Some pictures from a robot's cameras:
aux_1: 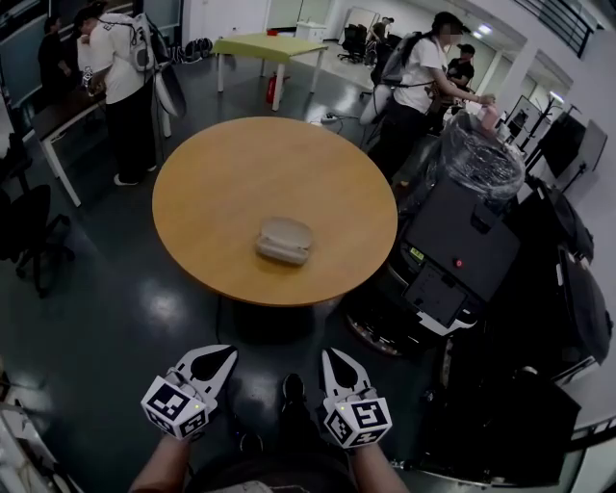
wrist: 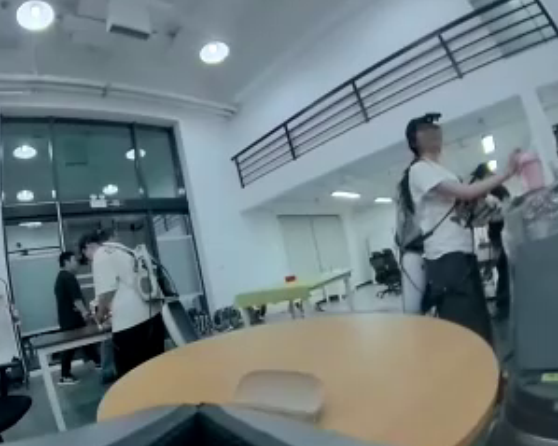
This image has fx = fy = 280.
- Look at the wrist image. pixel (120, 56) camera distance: 462 centimeters
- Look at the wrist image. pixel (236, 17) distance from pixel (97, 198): 415 centimeters
